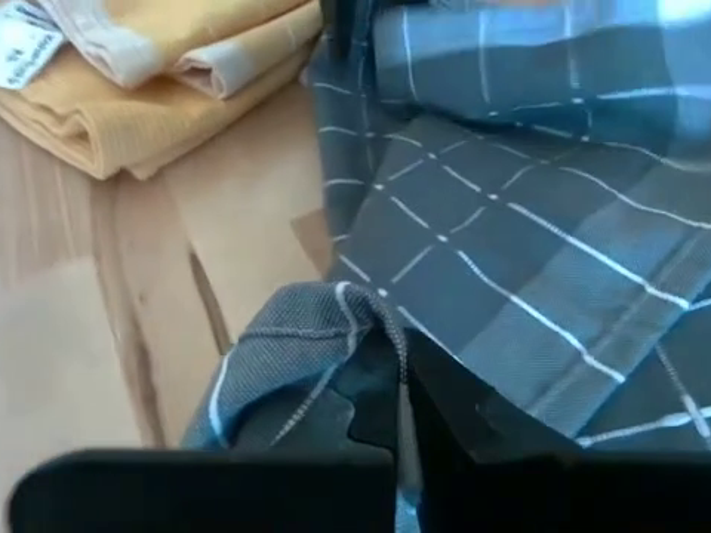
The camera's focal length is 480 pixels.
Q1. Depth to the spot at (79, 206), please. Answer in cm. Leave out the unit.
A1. 23.4

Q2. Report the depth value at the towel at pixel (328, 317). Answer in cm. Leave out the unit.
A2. 10.6

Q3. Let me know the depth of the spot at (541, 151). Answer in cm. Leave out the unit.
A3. 20.5

